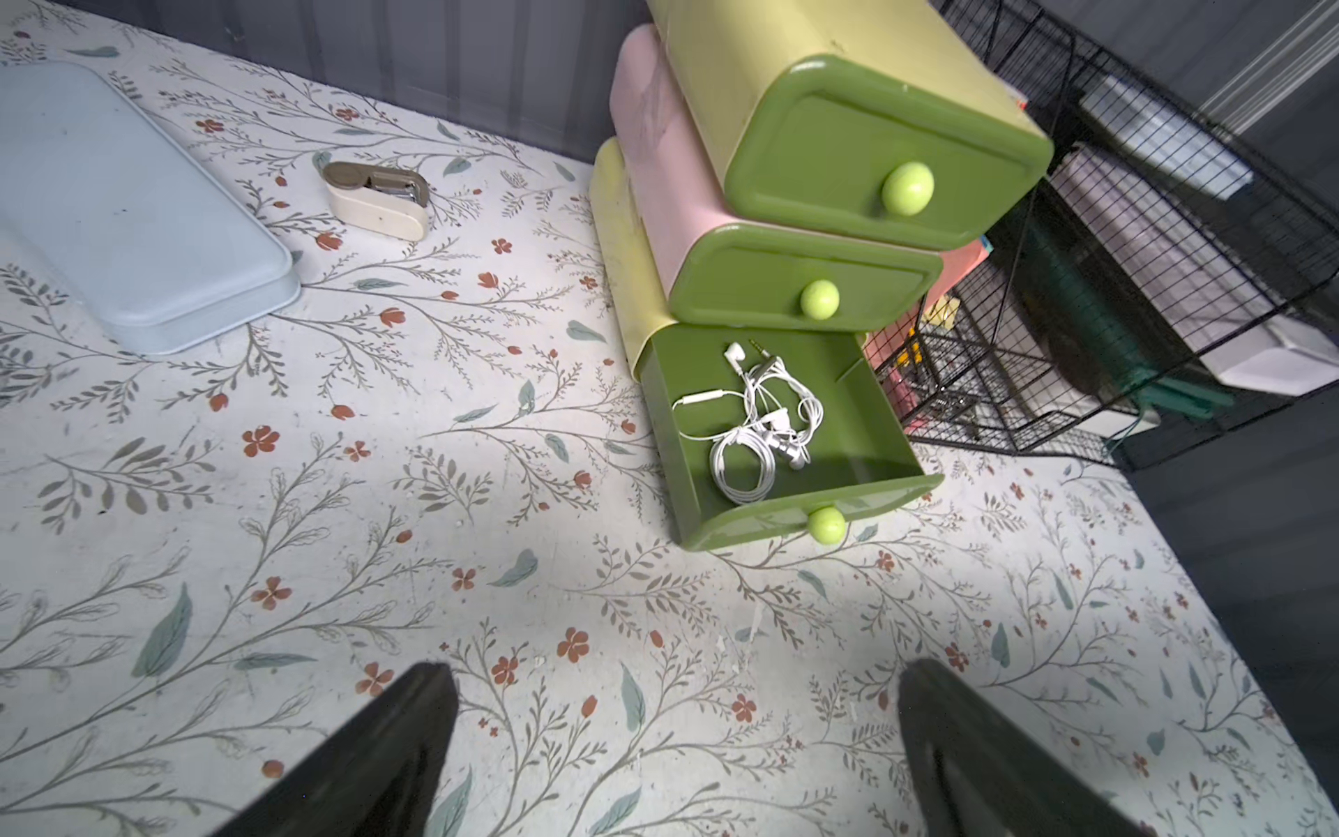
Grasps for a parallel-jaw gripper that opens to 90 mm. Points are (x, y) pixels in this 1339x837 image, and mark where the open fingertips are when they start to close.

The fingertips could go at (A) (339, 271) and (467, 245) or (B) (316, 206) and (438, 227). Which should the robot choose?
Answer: B

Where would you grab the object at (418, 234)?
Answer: [[316, 206], [441, 216]]

